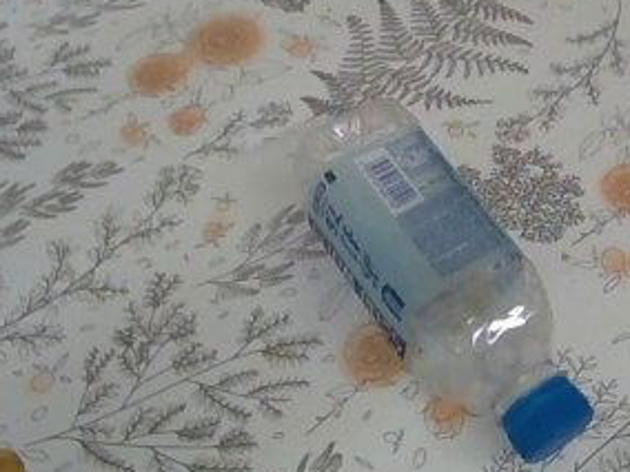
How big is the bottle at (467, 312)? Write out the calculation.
Actual size ≈ 16.7 cm
Opposite edges: (333, 116), (560, 447)
Size in the image = √((560 - 333)² + (447 - 116)²) = 401 px
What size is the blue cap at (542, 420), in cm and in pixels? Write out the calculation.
Actual size ≈ 3.1 cm
Opposite edges: (514, 443), (580, 392)
Size in the image = √((580 - 514)² + (443 - 392)²) = 83 px
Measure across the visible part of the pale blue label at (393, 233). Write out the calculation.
Actual size ≈ 5.9 cm
Opposite edges: (346, 271), (459, 182)
Size in the image = √((459 - 346)² + (271 - 182)²) = 144 px
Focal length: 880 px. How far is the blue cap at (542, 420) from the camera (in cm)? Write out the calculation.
Distance from the camera = focal length · actual size / size in the image = 880 · 3.1 / 83 = 32.9 cm
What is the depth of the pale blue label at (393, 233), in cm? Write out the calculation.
Distance from the camera = focal length · actual size / size in the image = 880 · 5.9 / 144 = 36.1 cm
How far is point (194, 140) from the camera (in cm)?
43.9
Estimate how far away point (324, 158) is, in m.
0.371
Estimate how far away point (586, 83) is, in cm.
46.3
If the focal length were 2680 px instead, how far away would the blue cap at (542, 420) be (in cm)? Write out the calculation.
Distance from the camera = focal length · actual size / size in the image = 2680 · 3.1 / 83 = 100.1 cm
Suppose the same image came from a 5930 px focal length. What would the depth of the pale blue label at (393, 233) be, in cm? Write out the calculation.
Distance from the camera = focal length · actual size / size in the image = 5930 · 5.9 / 144 = 243.0 cm
